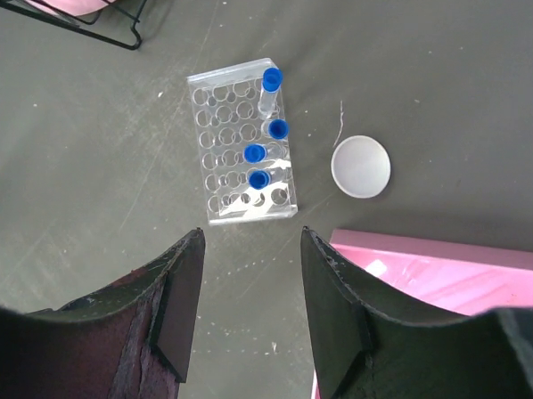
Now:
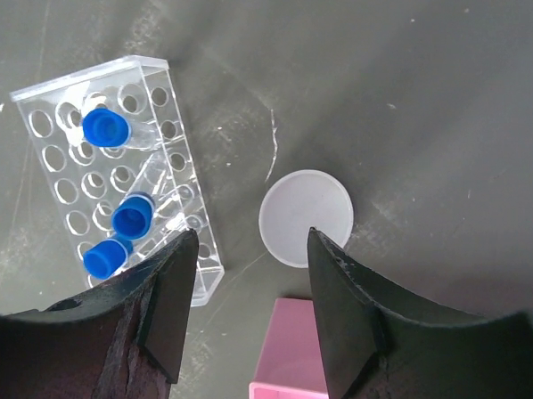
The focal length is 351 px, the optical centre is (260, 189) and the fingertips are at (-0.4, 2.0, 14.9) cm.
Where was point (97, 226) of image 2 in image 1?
[223, 164]
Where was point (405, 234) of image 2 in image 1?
[424, 184]
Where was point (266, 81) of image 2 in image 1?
[338, 84]
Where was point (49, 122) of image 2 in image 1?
[205, 97]
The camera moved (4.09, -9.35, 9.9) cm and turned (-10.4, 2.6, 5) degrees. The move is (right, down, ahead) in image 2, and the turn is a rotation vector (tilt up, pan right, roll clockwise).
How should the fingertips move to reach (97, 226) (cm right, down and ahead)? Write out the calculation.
In image 1: (223, 164)
Lens distortion: small
Corrected for the turn = (223, 164) rotated by (10.4, -2.6, -5) degrees = (200, 102)
Parallax in y = 102 - 226 = -124 px
Pixels from centre = 102 - 189 = -87 px
Depth = (focal length * move down - pixels from centre * move ahead) / parallax = (351 * (-9.35) - (-87) * 9.9) / (-124) = (-3281.85 - (-861.3)) / (-124) = -2420.55 / (-124) = 19.5 cm
Right of the camera ≈ -9.2 cm
Down from the camera ≈ 2.1 cm
Offset = (right, down, depth) - fingertips = (-9.2, 2.1, 19.5) - (-0.4, 2.0, 14.9) = (-8.8, 0.1, 4.6) cm
Would closing now pinch that exact spot? no
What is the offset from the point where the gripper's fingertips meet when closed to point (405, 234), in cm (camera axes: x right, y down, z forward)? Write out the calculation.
In image 1: (424, 184)
Lens distortion: small
Corrected for the turn = (424, 184) rotated by (10.4, -2.6, -5) degrees = (405, 106)
Parallax in y = 106 - 234 = -128 px
Pixels from centre = 106 - 189 = -83 px
Depth = (focal length * move down - pixels from centre * move ahead) / parallax = (351 * (-9.35) - (-83) * 9.9) / (-128) = (-3281.85 - (-821.7)) / (-128) = -2460.15 / (-128) = 19.2 cm
Right of the camera = (x - centre x) * depth / focal length = (405 - 260) * 19.2 / 351 = 7.9 cm
Down from the camera = (y - centre y) * depth / focal length = (234 - 189) * 19.2 / 351 = 2.5 cm
Offset = (right, down, depth) - fingertips = (7.9, 2.5, 19.2) - (-0.4, 2.0, 14.9) = (8.3, 0.5, 4.3) cm
Would closing now pinch that exact spot? no
